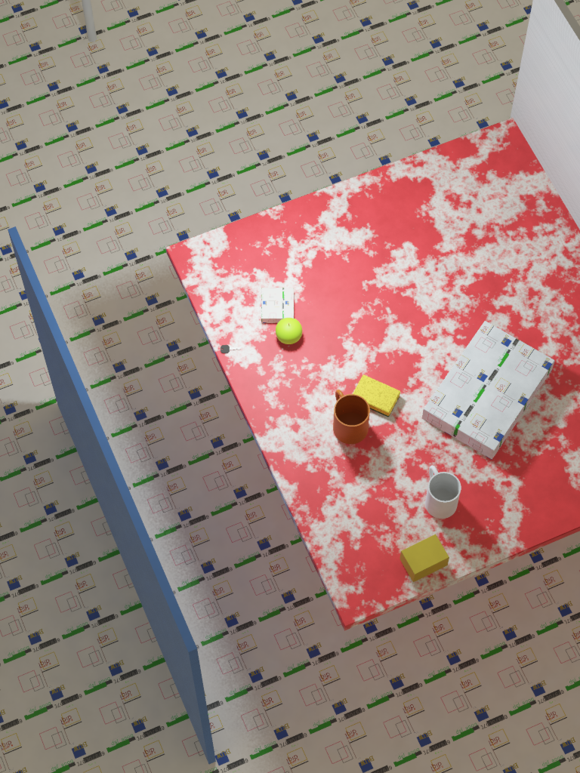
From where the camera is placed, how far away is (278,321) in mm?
4315

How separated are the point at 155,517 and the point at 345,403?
0.877 m

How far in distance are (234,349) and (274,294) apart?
0.174 meters

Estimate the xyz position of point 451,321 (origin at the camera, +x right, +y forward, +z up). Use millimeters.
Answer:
(404, 4323, 162)

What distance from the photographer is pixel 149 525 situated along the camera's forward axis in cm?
478.6

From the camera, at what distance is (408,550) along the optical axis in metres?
3.998

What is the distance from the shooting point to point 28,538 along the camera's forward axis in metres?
4.769

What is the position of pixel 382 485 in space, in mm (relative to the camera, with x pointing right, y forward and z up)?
(221, 4129, -237)

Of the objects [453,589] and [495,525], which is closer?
[495,525]

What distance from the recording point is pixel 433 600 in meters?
4.688

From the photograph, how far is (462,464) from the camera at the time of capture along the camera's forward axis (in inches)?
163.49

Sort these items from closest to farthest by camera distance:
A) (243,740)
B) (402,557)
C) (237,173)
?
(402,557) < (243,740) < (237,173)

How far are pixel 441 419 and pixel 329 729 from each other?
3.101 feet

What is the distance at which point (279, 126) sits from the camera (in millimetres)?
5367

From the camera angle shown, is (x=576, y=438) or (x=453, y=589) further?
(x=453, y=589)

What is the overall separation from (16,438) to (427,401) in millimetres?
1305

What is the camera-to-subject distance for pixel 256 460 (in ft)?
15.981

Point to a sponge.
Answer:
(377, 395)
